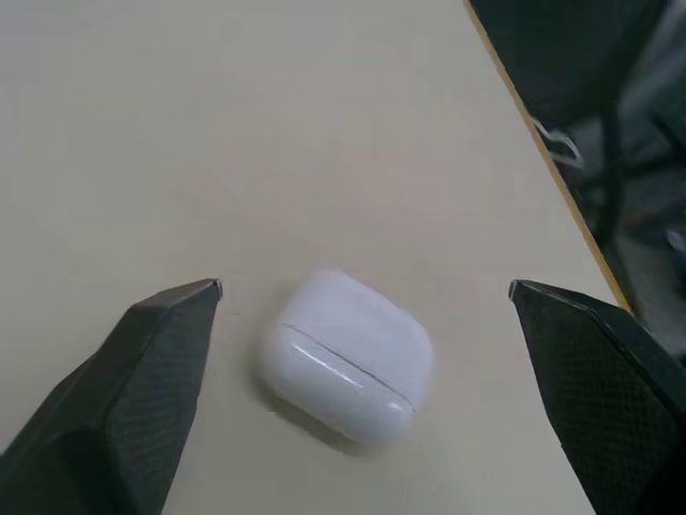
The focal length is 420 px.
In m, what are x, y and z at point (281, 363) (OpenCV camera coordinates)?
(-0.015, 0.028, 0.112)

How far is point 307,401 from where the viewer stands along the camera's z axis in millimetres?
113

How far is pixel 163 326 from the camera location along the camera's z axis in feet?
0.229

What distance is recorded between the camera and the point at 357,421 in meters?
0.113

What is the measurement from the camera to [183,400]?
0.251 feet

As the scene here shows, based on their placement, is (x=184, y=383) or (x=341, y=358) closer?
(x=184, y=383)

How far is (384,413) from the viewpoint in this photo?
113mm

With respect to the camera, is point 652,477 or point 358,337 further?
point 358,337

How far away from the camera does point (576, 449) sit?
0.239ft

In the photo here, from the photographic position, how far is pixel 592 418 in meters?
0.069

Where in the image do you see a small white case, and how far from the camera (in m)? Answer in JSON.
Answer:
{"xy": [345, 356], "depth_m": 0.115}

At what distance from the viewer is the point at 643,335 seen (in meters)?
0.067

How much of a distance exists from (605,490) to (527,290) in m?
0.042

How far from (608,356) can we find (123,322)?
7.9cm

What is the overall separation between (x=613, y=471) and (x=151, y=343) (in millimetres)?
74

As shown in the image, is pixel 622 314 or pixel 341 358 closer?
pixel 622 314

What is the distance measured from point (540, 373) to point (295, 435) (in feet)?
0.231

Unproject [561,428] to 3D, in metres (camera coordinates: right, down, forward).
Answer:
(0.042, 0.032, 0.078)
